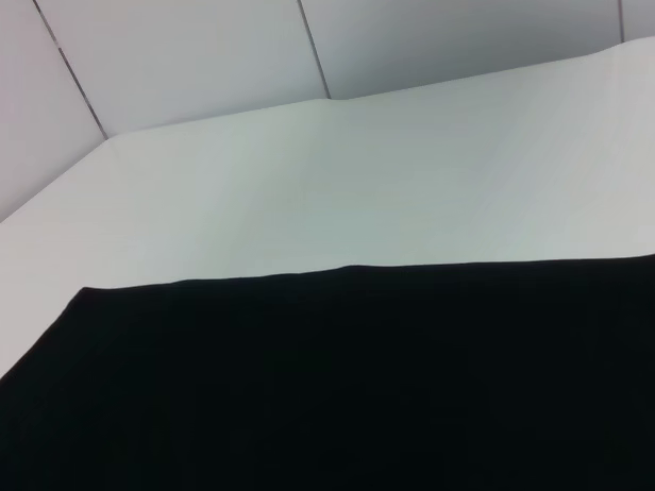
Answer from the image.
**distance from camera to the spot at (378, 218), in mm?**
From where the picture was taken, the spot at (378, 218) is about 581 millimetres away.

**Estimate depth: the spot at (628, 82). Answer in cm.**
From the viewpoint of this photo, the spot at (628, 82) is 65.1 centimetres away.

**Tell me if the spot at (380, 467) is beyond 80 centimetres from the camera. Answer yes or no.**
No

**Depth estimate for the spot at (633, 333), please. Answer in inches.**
The spot at (633, 333) sits 14.6 inches from the camera.

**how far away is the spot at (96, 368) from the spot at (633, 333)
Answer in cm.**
The distance separating the spot at (633, 333) and the spot at (96, 368) is roughly 38.7 centimetres.

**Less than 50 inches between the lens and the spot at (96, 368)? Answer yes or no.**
Yes

